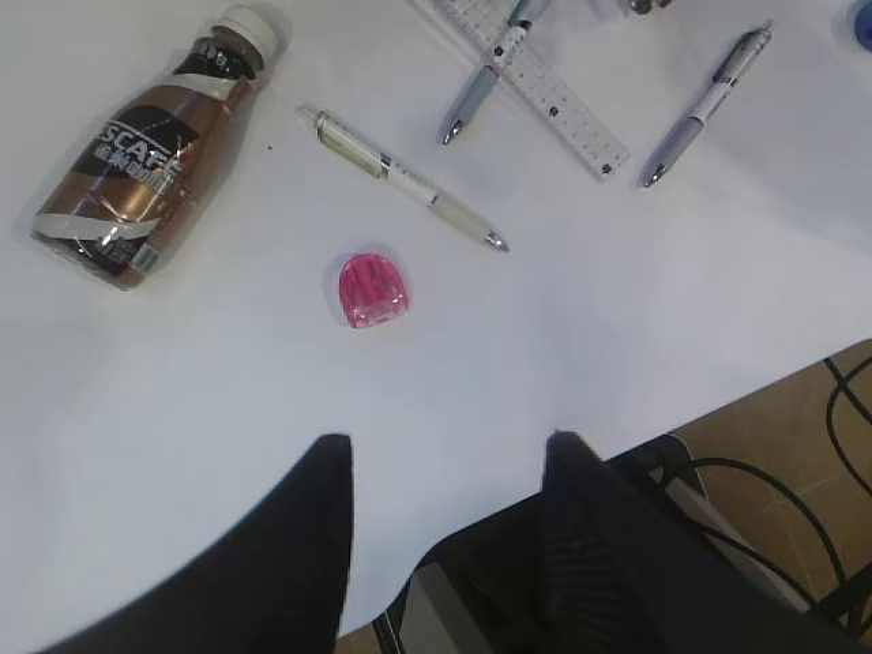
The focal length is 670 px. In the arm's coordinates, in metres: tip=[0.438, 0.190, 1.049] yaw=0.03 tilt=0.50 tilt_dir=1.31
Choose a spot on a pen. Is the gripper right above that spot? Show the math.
Pen: at (346, 142)
Spot straight below the gripper: (370, 407)
Offset right in the image ~ -0.017 m
Offset up in the image ~ 0.157 m
Image right, in the arm's axes = (cos(yaw), sin(yaw)) = (cos(0.03), sin(0.03)) = (1.000, 0.030)
Image up, in the arm's axes = (-sin(yaw), cos(yaw)) = (-0.030, 1.000)
Move = offset right * image right + offset up * image up = -0.017 * (1.000, 0.030) + 0.157 * (-0.030, 1.000) = (-0.022, 0.156) m
Target = tip + move = (0.438, 0.190) + (-0.022, 0.156) = (0.416, 0.346) m
Distance to move = sqrt((-0.022)**2 + 0.156**2) = 0.158 m
Lined up (within 0.02 m)? 0.158 >= 0.02, so no
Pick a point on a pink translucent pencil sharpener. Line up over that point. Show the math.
Pink translucent pencil sharpener: at (374, 296)
Spot straight below the gripper: (370, 407)
Offset right in the image ~ 0.000 m
Offset up in the image ~ 0.064 m
Image right, in the arm's axes = (cos(yaw), sin(yaw)) = (cos(0.03), sin(0.03)) = (1.000, 0.030)
Image up, in the arm's axes = (-sin(yaw), cos(yaw)) = (-0.030, 1.000)
Move = offset right * image right + offset up * image up = 0.000 * (1.000, 0.030) + 0.064 * (-0.030, 1.000) = (-0.002, 0.064) m
Target = tip + move = (0.438, 0.190) + (-0.002, 0.064) = (0.436, 0.254) m
Distance to move = sqrt((-0.002)**2 + 0.064**2) = 0.064 m
Already lined up (within 0.02 m)? 0.064 >= 0.02, so no
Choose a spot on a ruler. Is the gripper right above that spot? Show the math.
Ruler: at (519, 67)
Spot straight below the gripper: (370, 407)
Offset right in the image ~ 0.088 m
Offset up in the image ~ 0.212 m
Image right, in the arm's axes = (cos(yaw), sin(yaw)) = (cos(0.03), sin(0.03)) = (1.000, 0.030)
Image up, in the arm's axes = (-sin(yaw), cos(yaw)) = (-0.030, 1.000)
Move = offset right * image right + offset up * image up = 0.088 * (1.000, 0.030) + 0.212 * (-0.030, 1.000) = (0.082, 0.215) m
Target = tip + move = (0.438, 0.190) + (0.082, 0.215) = (0.520, 0.405) m
Distance to move = sqrt(0.082**2 + 0.215**2) = 0.230 m
Lined up (within 0.02 m)? 0.230 >= 0.02, so no
